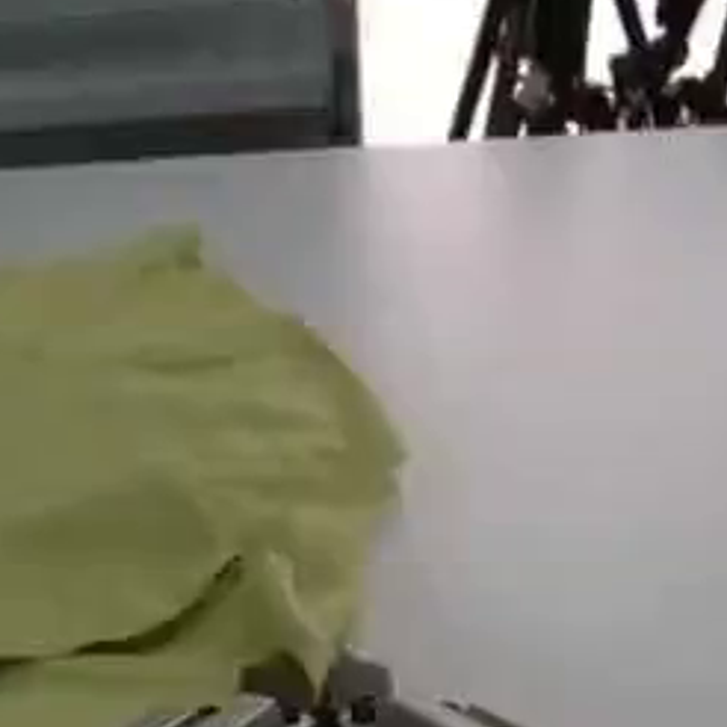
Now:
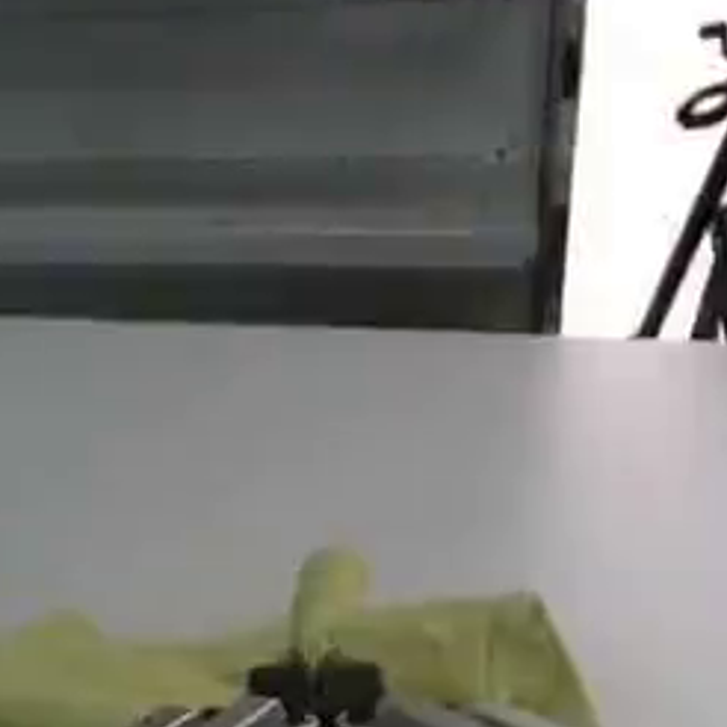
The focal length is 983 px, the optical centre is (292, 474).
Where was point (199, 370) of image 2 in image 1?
[17, 210]
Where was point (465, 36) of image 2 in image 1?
out of view
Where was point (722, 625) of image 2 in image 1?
[455, 344]
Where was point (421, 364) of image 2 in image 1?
[217, 184]
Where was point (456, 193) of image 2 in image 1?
[253, 38]
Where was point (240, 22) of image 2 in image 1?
out of view
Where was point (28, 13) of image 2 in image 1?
out of view
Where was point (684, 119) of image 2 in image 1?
out of view
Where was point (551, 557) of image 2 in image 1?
[325, 315]
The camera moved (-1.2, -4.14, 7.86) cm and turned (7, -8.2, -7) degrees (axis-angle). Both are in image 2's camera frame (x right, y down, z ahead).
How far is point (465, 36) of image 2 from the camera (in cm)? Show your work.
Same point in image 1: out of view, so can't triangulate
Depth by eye: about 125.2 cm
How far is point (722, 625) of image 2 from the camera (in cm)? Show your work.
Same point in image 1: (455, 344)
Lens distortion: small
With the camera's turn undone = (455, 344) rotated by (-7, 8.2, 7) degrees = (610, 492)
Parallax in y = 492 - 625 = -133 px
Pixels from centre = 492 - 474 = 18 px
Depth = (focal length * move down - pixels from centre * move ahead) / parallax = (983 * (-4.14) - 18 * 7.86) / (-133) = (-4069.62 - 141.48) / (-133) = -4211.1 / (-133) = 31.7 cm
